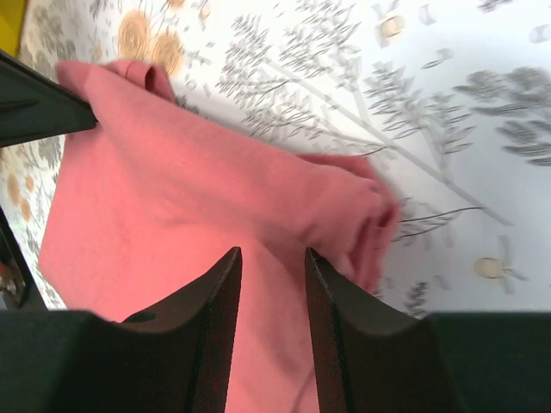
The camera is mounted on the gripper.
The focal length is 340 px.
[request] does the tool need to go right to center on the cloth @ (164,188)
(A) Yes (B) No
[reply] (B)
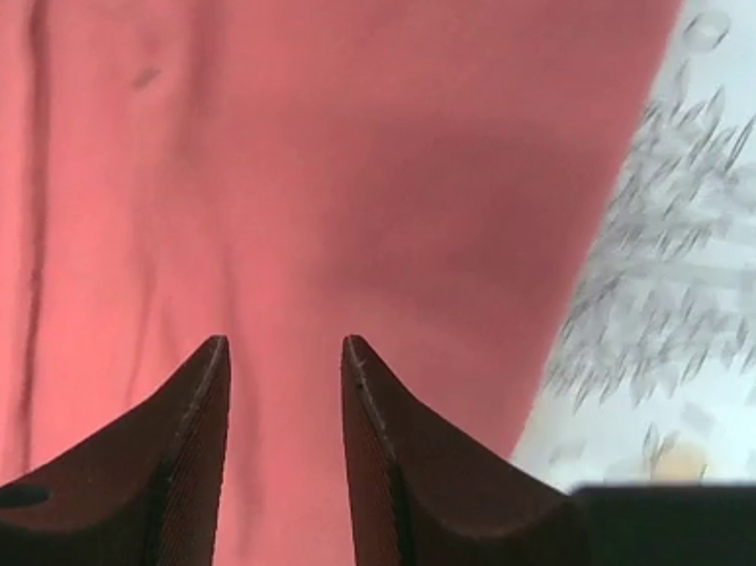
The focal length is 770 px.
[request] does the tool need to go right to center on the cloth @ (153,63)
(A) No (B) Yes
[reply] (A)
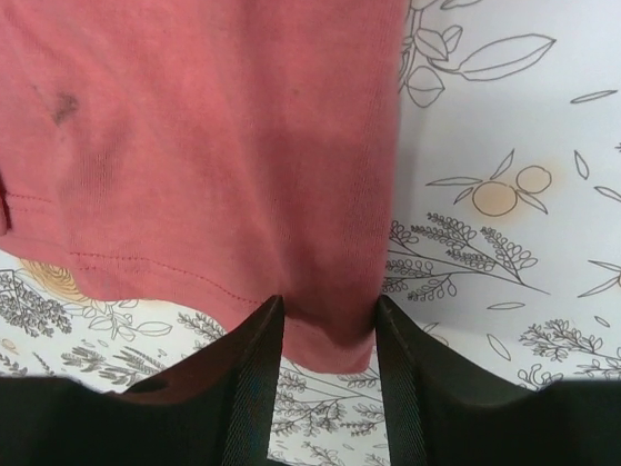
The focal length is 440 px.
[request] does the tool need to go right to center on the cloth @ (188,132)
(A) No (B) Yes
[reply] (A)
